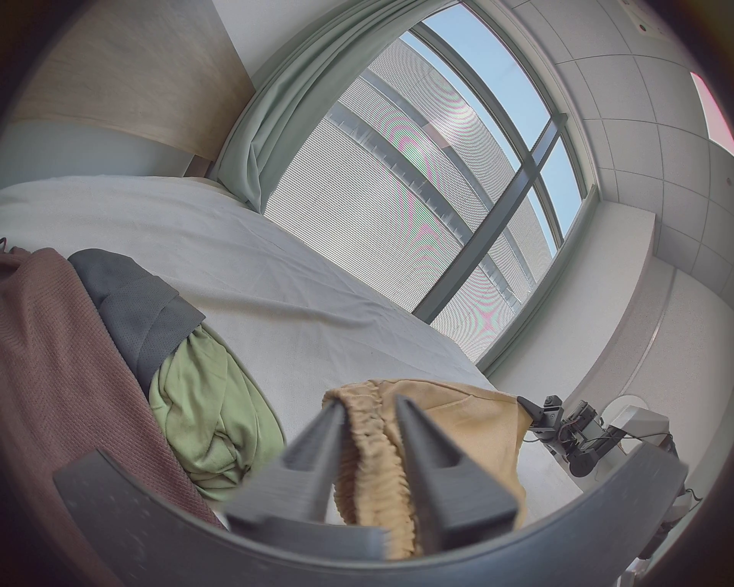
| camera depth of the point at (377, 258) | 122 cm |
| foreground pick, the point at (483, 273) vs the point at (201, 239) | The point at (201, 239) |
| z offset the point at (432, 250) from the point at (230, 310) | 108 cm |
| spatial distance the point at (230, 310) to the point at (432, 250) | 130 cm |
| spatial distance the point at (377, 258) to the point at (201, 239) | 100 cm |
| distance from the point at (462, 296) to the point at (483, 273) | 25 cm |
